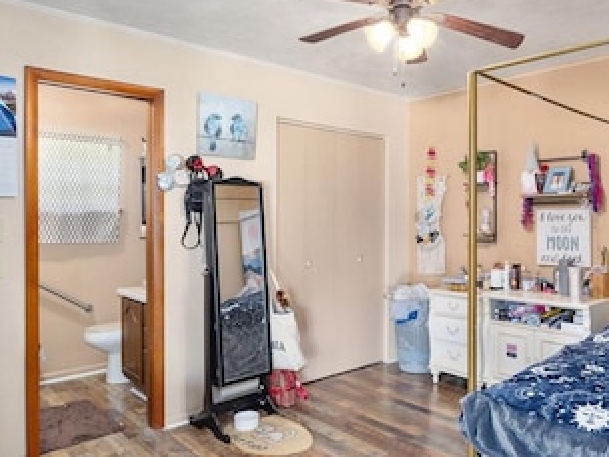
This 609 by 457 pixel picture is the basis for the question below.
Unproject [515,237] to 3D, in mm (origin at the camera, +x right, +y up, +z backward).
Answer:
(1653, -71, -3711)

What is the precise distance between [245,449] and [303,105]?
2369mm

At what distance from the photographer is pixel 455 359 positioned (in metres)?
3.71

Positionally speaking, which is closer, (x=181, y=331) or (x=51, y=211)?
(x=181, y=331)

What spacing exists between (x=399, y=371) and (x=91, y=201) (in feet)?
9.56

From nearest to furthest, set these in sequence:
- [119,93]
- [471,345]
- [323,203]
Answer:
[471,345]
[119,93]
[323,203]

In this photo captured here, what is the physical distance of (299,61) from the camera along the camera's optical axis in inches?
140

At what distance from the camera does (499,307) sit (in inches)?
137

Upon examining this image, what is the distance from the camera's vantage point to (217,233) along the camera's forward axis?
3.29 metres

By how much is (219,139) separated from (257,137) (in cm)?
29

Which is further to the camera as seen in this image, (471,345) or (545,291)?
(545,291)

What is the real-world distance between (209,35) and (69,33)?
0.73m

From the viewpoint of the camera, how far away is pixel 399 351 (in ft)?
13.8

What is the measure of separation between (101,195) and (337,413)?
268 centimetres

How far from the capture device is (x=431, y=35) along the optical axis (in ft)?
6.45

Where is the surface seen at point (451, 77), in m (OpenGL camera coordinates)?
(1.15, 1.17, -3.76)

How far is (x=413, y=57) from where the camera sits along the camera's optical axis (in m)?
2.12

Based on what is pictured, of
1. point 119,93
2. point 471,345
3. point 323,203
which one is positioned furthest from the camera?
point 323,203

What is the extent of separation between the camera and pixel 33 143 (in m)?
2.85

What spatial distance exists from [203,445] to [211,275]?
97 centimetres

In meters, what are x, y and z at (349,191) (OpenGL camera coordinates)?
(0.41, 0.31, -4.19)

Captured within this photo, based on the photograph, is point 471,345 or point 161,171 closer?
point 471,345

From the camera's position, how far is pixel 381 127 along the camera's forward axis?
4340mm
